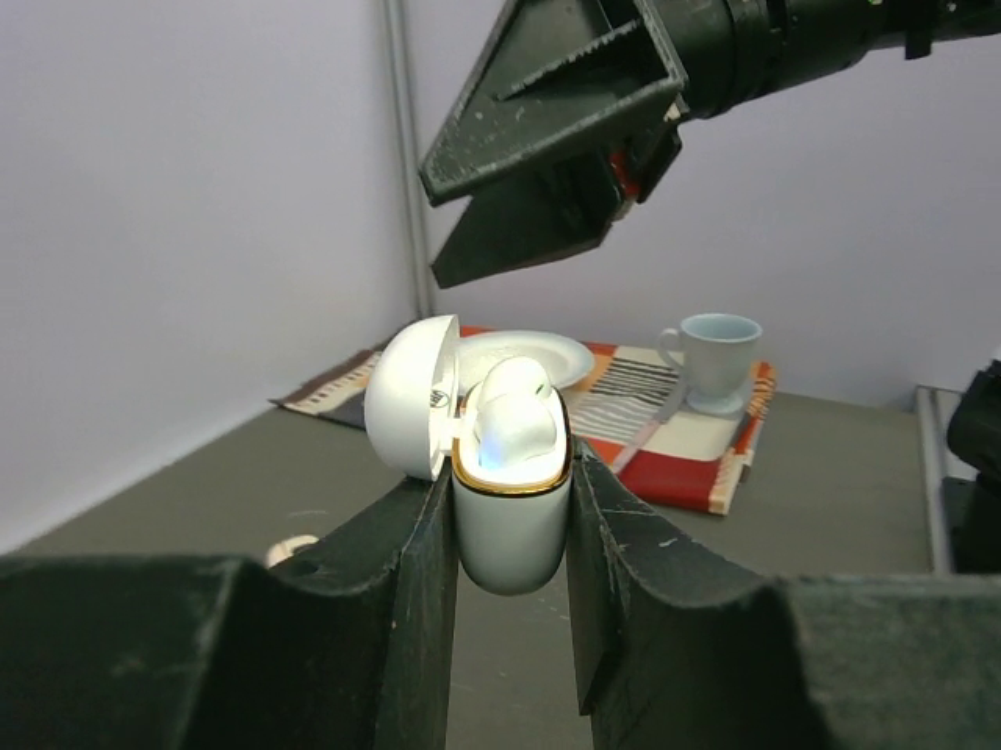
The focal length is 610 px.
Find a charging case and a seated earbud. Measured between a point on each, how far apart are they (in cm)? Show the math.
Charging case: at (512, 508), depth ≈ 10.8 cm
Seated earbud: at (516, 428), depth ≈ 11.2 cm
Difference in the image plane ≈ 1.4 cm
Depth difference = 11.2 - 10.8 = 0.4 cm
Distance = √(difference in the image plane² + depth difference²) = √(1.4² + 0.4²) = 1.5 cm
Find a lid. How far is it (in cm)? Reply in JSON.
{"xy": [412, 389], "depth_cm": 10.9}
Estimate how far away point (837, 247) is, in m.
0.718
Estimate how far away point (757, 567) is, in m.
0.480
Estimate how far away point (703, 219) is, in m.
0.775
